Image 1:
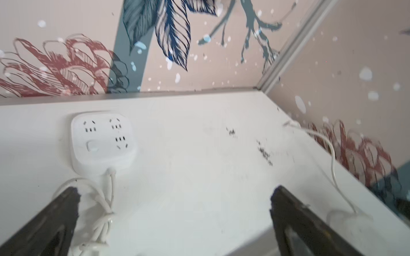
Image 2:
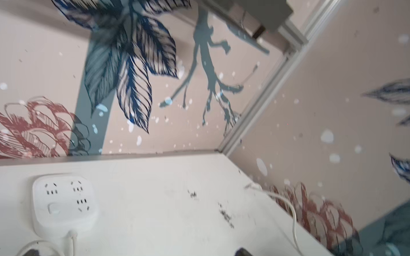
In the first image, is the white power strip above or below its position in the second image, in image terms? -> above
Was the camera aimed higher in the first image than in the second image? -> no
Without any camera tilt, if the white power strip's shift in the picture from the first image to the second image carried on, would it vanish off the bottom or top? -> bottom
